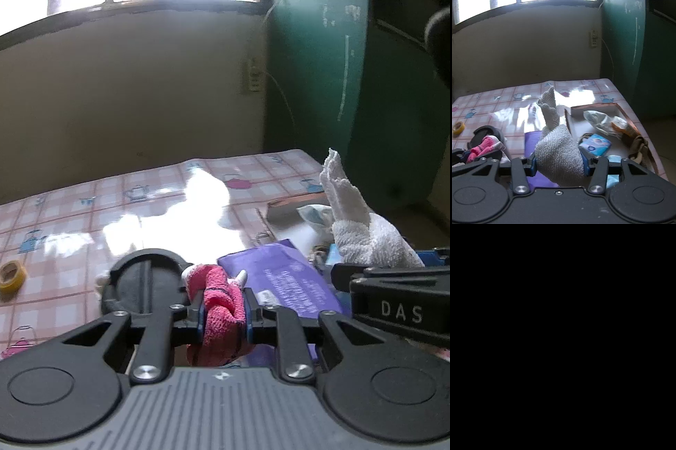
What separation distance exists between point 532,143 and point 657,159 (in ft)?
1.095

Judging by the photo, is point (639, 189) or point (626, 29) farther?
point (626, 29)

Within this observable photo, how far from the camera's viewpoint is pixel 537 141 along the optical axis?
24.5cm

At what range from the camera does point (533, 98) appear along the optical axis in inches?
19.48

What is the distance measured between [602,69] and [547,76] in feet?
1.749

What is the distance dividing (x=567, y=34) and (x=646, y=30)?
2.228 feet

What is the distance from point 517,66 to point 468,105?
683 mm

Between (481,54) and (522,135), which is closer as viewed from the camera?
(522,135)

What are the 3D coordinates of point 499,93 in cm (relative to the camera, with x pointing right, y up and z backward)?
(-31.0, 9.6, -55.5)

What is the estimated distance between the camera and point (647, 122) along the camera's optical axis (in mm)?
995

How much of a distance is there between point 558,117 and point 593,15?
3.828ft

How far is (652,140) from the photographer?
0.854 meters

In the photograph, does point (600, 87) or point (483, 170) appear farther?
point (600, 87)

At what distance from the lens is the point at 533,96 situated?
0.504 m

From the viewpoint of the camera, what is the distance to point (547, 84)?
1.881 ft

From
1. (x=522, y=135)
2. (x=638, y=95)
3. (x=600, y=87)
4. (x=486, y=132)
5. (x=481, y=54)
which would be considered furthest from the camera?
(x=481, y=54)

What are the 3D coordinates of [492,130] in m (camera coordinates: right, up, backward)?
(-0.133, -0.032, -0.212)

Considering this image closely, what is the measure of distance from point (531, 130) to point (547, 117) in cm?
26.3

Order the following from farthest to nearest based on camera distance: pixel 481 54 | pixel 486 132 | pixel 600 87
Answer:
pixel 481 54
pixel 600 87
pixel 486 132

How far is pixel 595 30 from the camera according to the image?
3.089 feet

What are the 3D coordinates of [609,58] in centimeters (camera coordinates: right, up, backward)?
(37.6, 44.7, -94.6)

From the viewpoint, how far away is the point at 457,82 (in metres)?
0.980

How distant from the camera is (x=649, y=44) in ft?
1.660
